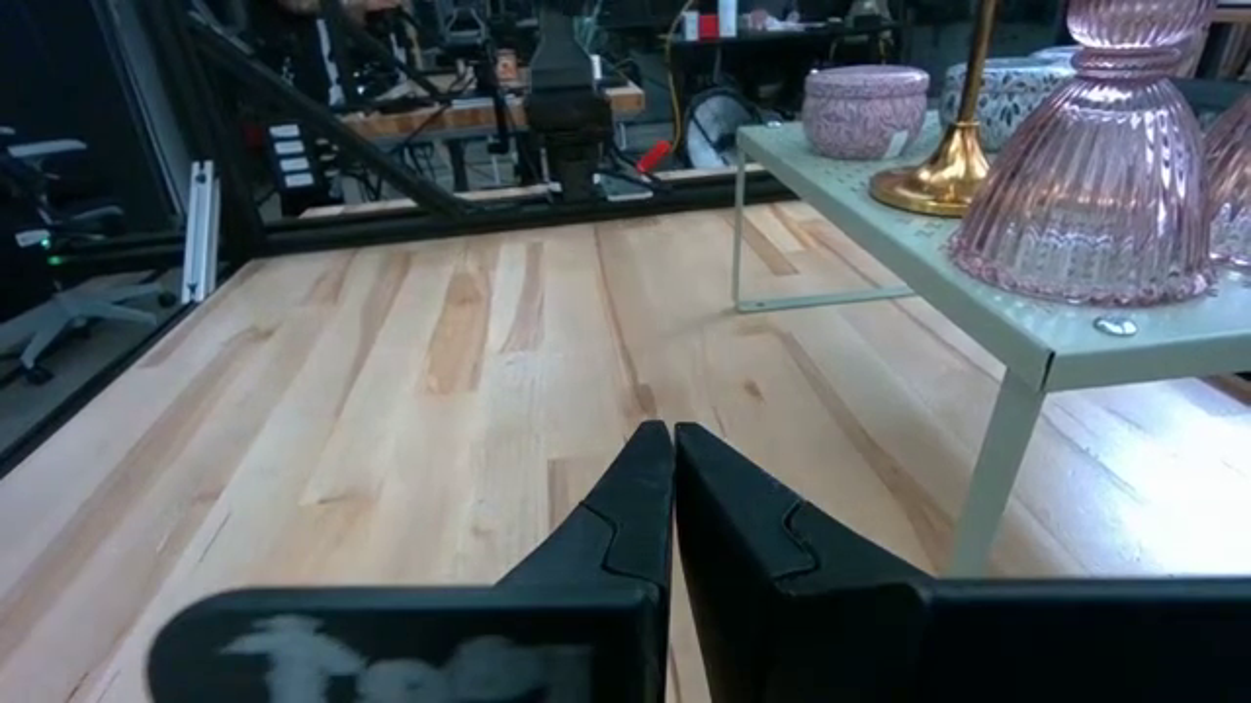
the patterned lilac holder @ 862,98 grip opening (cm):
5.8
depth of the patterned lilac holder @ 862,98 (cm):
31.3
